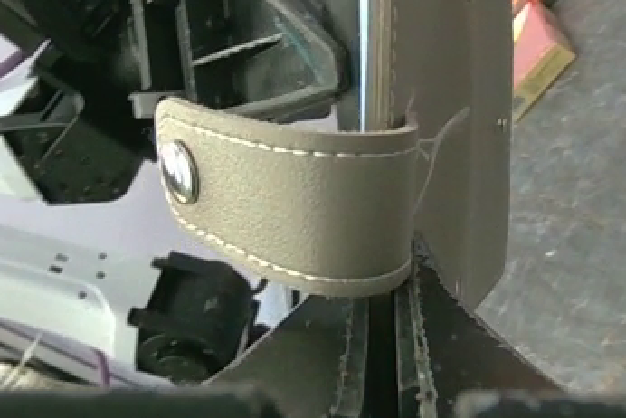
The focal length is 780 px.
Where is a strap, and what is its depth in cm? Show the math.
Pixel: (294, 196)
Endpoints: (273, 278), (290, 127)
Size in the image = sqrt((290 - 273)^2 + (278 - 127)^2) = 152 px
Actual size ≈ 2.1 cm
Depth = focal length * actual size / size in the image = 780 * 2.1 / 152 = 10.8 cm
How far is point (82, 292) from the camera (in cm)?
52.2
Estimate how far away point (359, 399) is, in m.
0.08
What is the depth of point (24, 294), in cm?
51.9
